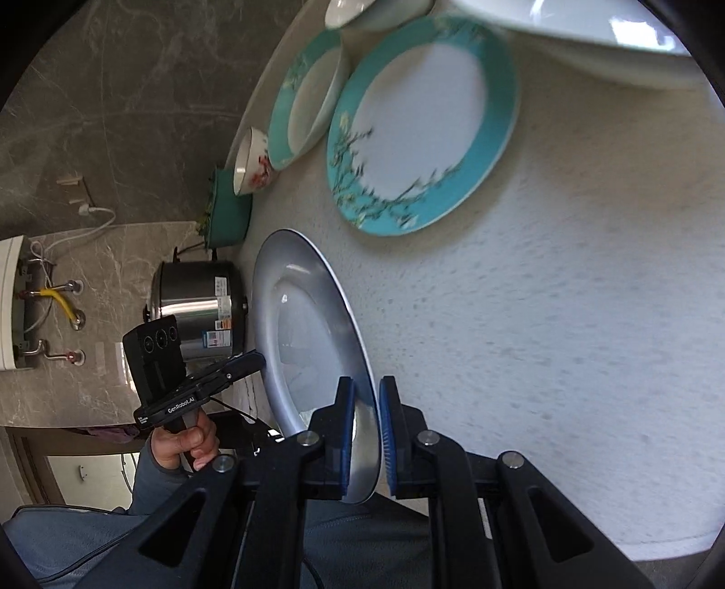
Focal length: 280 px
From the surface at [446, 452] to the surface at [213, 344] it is 22 inches.
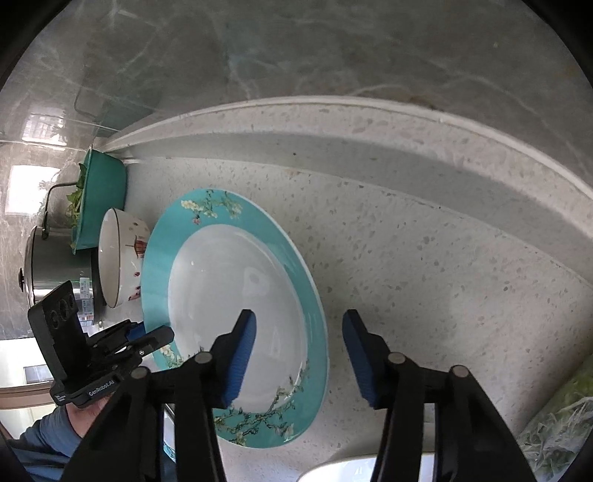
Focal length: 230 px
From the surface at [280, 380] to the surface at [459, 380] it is 5 inches.
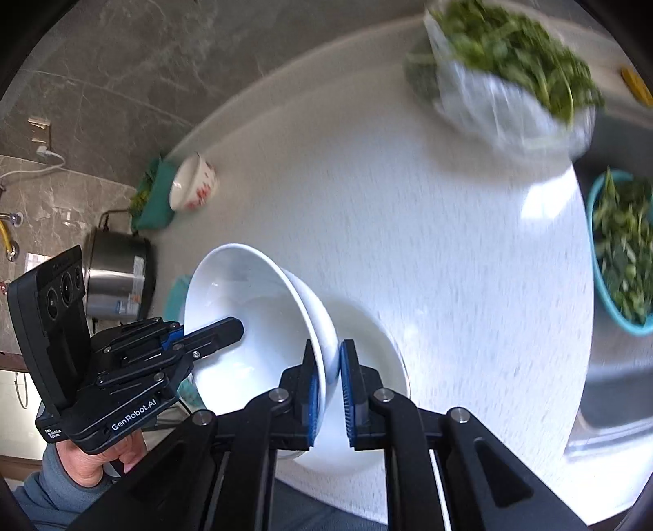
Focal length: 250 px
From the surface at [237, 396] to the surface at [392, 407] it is 5 inches.
